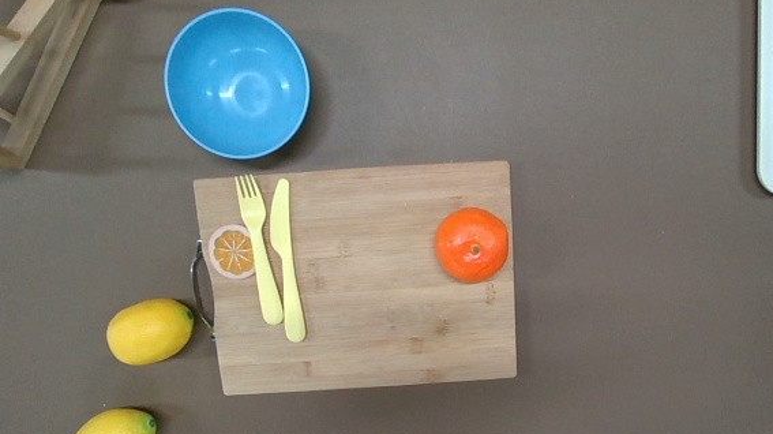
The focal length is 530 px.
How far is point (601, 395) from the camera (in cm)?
61.0
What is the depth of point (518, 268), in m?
0.581
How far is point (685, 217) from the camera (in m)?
0.578
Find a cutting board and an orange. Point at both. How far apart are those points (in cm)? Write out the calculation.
Cutting board: pixel (391, 321), depth: about 57.4 cm
Orange: pixel (471, 236), depth: about 50.6 cm
Gap across the image: about 11.8 cm
Depth gap = 57.4 - 50.6 = 6.8 cm
Straight-line distance = sqrt(gap across the image^2 + depth gap^2) = sqrt(11.8^2 + 6.8^2) = 13.6 cm
